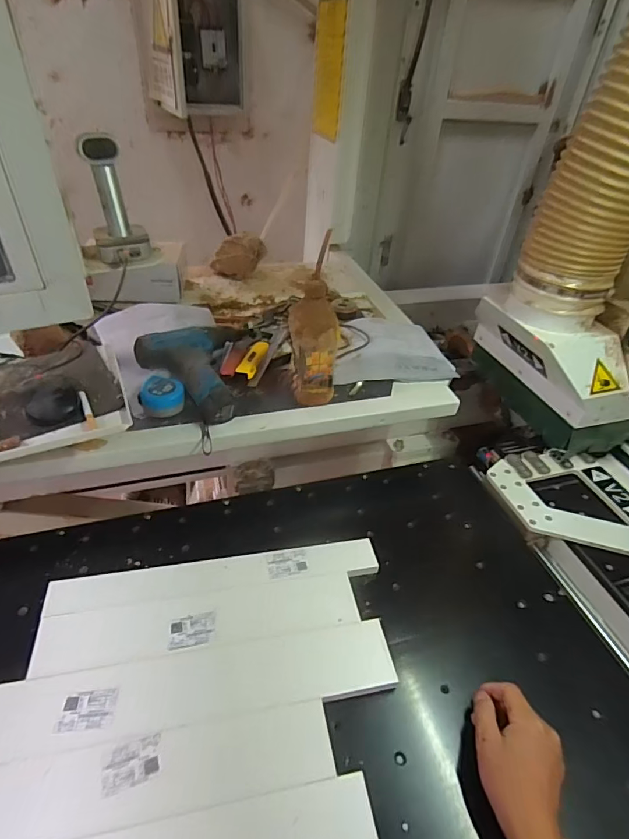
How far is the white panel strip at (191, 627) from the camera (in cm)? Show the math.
Edges: (33, 648), (354, 595)
Real span ~ 42.1 cm
Apparent span = sqrt((354 - 33)**2 + (648 - 595)**2) = 325 px
Focal length ~ 460 px
Depth = focal length * real span / apparent span = 460 * 42.1 / 325 = 59.6 cm
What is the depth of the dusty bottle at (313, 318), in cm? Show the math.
Edges: (322, 243), (333, 395)
Real span ~ 23.5 cm
Apparent span = sqrt((333 - 322)**2 + (395 - 243)**2) = 152 px
Depth = focal length * real span / apparent span = 460 * 23.5 / 152 = 71.1 cm
